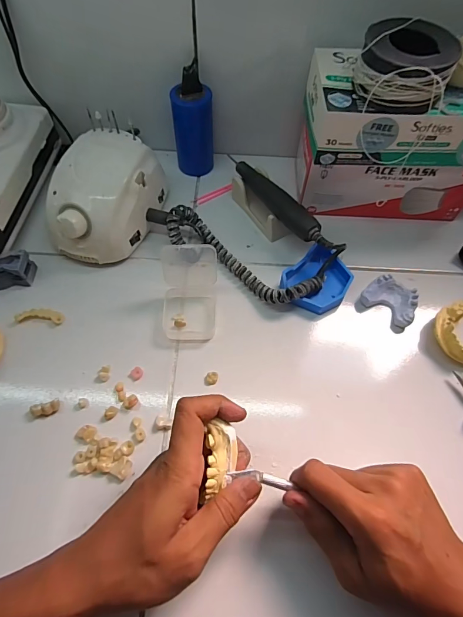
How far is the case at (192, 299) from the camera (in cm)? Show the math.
Endpoints: (188, 244), (188, 341)
True span ≈ 11.0 cm
Span in pixels = 341 - 244 = 97 px
Focal length ≈ 370 px
Distance from the camera = focal length · true span / span in pixels = 370 · 11.0 / 97 = 42.0 cm
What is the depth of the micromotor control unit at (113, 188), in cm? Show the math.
Endpoints: (106, 128), (106, 264)
True span ≈ 15.9 cm
Span in pixels = 264 - 128 = 136 px
Distance from the camera = focal length · true span / span in pixels = 370 · 15.9 / 136 = 43.3 cm
